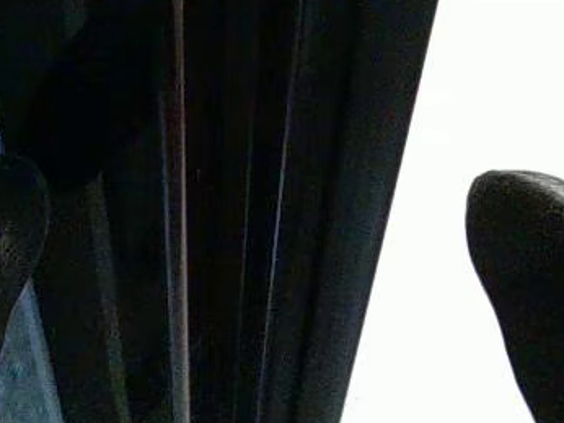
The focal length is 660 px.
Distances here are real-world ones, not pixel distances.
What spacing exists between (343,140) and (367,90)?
0.039 ft

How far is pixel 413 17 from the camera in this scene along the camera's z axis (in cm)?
10.9

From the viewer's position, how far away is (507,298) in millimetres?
97

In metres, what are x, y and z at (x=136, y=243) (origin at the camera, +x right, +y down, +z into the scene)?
(-0.027, 0.006, 0.119)

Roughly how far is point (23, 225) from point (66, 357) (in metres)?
0.060

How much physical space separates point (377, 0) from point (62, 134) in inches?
2.11

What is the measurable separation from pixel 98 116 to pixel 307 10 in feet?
0.123

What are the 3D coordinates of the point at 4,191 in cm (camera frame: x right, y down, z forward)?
(-3.5, -0.3, 8.0)

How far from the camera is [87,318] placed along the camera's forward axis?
13.0cm

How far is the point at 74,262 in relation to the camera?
118 millimetres

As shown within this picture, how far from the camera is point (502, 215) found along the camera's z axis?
0.098 m

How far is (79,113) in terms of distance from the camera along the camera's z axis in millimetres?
98

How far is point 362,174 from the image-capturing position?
132mm

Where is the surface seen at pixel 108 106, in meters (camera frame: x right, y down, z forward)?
(-0.027, -0.016, 0.098)

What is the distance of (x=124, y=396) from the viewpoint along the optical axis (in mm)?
151

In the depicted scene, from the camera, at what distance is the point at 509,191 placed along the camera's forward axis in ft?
0.322
